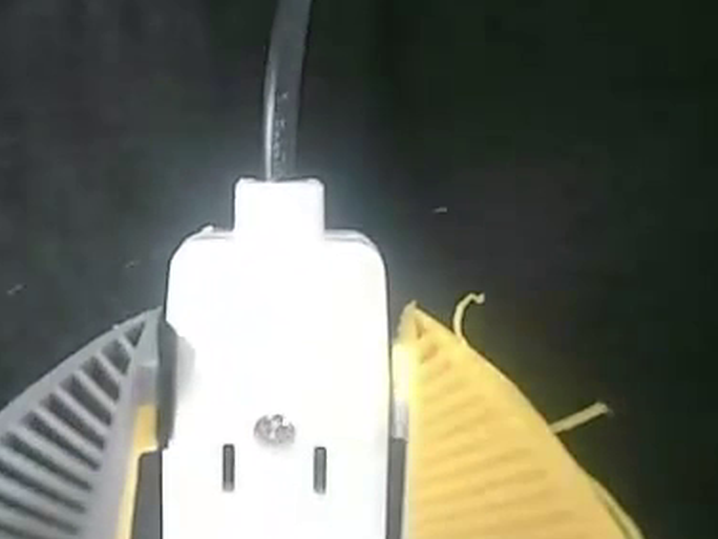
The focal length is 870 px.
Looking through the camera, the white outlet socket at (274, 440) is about 12.5 cm away.
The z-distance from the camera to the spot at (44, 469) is 9.4 cm.
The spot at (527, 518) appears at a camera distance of 9.2 cm.
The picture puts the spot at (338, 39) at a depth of 14.7 cm.
